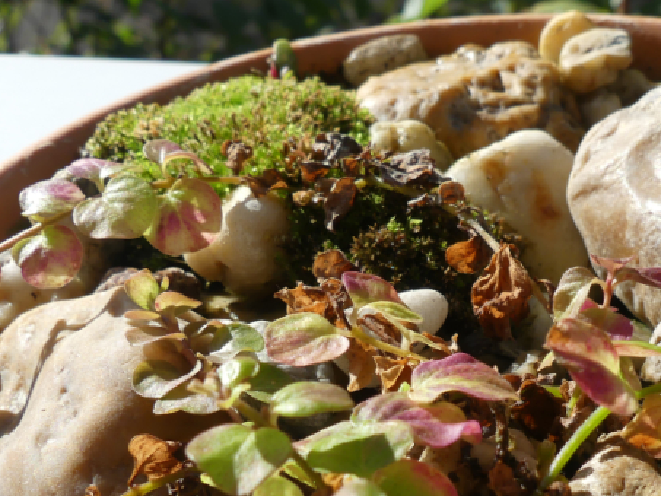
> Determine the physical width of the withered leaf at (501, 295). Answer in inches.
0.4 inches
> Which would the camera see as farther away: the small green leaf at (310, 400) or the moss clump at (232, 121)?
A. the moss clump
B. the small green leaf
A
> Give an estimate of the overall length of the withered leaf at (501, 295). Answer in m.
0.018 meters
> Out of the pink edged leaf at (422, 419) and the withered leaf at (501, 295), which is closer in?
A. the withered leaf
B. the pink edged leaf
B
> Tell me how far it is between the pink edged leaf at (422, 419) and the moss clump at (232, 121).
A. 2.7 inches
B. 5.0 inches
B
